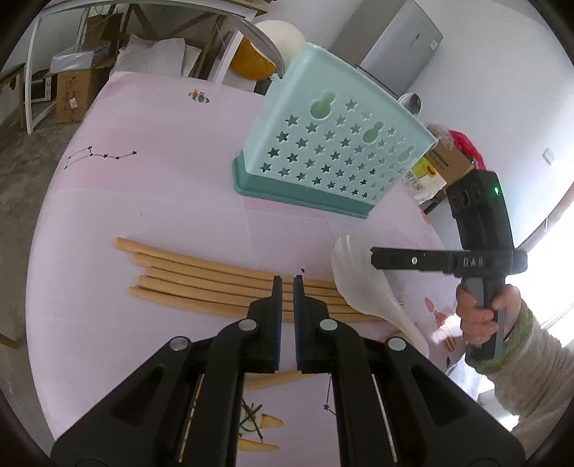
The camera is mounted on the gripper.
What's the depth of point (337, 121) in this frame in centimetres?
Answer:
16.2 cm.
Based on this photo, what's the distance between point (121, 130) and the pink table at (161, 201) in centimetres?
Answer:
12.1 cm.
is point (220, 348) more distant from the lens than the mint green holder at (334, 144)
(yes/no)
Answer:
No.
